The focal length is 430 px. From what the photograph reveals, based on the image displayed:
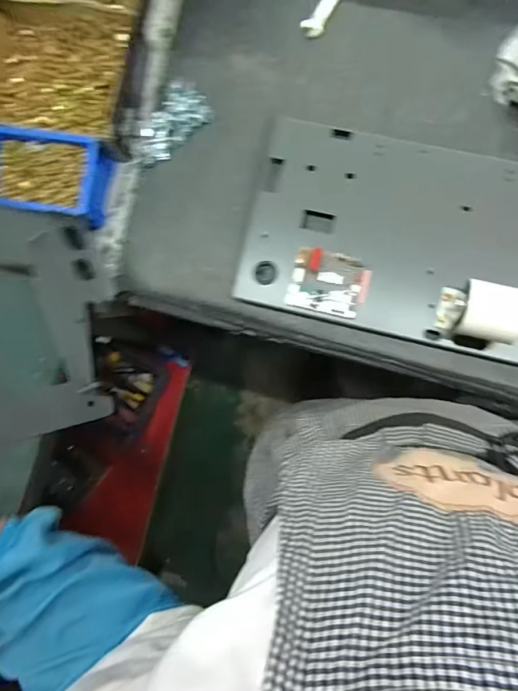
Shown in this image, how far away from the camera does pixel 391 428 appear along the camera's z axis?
0.381m

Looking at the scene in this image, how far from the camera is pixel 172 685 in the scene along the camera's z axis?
7.85 inches

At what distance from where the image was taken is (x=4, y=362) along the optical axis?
0.480 meters

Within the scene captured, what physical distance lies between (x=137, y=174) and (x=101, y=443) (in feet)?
2.320

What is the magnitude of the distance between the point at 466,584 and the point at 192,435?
1.153 m

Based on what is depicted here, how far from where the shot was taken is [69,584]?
343 millimetres

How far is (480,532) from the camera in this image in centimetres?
20.6

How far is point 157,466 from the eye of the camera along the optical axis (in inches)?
43.98

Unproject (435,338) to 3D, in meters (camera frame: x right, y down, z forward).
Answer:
(0.216, -0.007, 0.496)

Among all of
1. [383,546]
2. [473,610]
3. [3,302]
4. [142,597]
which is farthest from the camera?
[3,302]

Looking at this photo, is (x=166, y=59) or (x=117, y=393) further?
(x=117, y=393)

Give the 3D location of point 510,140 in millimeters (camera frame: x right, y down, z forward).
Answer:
(323, -260, 519)

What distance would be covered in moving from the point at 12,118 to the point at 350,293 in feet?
1.674

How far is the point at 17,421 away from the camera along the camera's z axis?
0.491 meters

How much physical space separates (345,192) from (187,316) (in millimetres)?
256

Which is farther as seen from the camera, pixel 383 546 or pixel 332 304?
pixel 332 304

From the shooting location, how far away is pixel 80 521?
1084mm

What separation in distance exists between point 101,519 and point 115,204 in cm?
81.1

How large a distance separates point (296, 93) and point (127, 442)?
0.862 m

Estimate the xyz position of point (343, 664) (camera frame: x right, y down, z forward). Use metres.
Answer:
(0.036, 0.133, 0.171)

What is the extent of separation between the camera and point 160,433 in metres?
1.104

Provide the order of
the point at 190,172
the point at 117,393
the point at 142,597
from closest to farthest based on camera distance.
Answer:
1. the point at 142,597
2. the point at 190,172
3. the point at 117,393

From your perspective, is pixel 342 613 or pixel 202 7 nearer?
pixel 342 613
